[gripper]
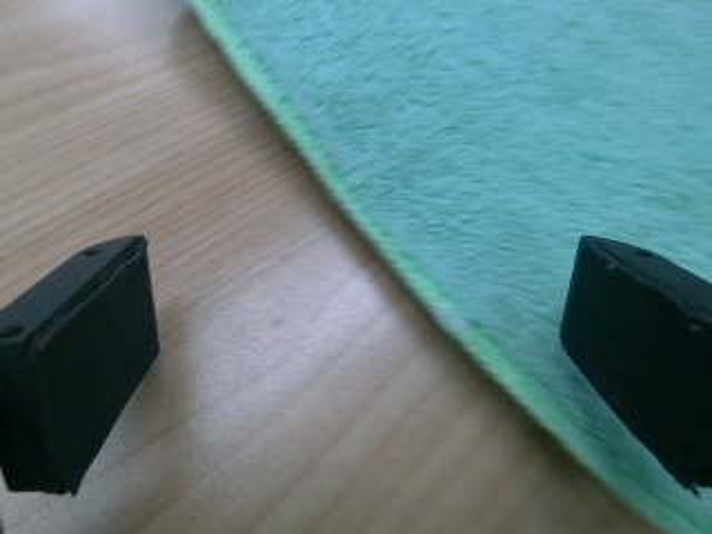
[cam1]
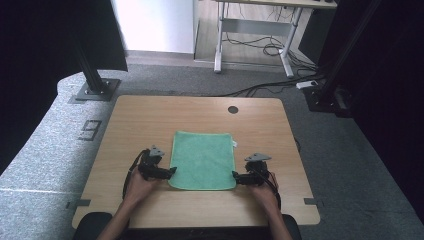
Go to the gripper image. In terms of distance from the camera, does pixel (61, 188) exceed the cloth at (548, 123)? no
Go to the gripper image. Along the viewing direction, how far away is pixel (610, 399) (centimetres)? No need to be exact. The depth is 9cm.
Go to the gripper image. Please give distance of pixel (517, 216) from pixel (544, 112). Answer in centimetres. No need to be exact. 4cm
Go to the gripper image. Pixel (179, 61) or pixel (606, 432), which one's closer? Going with pixel (606, 432).
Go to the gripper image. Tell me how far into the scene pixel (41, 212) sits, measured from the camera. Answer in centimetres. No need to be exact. Its depth is about 11cm.
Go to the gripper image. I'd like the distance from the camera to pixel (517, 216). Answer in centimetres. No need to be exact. 12cm from the camera.
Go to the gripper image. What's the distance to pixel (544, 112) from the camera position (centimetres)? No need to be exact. It's roughly 14cm from the lens.
